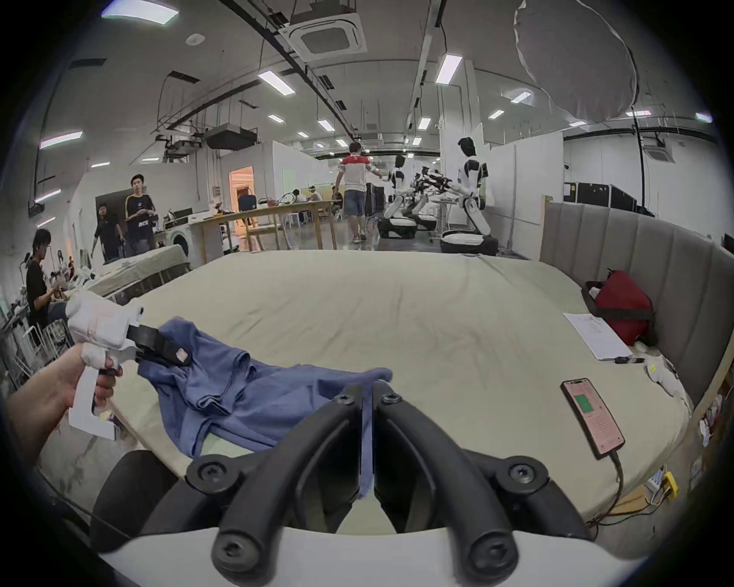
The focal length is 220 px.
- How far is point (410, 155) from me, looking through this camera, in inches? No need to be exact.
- 276 inches.
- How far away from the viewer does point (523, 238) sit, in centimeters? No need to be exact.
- 252 centimeters.
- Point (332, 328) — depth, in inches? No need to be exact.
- 19 inches.
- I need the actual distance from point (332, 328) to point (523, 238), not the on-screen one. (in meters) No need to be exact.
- 3.20 meters.
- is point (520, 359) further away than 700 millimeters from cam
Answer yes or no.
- No.
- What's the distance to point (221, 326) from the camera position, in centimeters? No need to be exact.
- 47 centimeters.
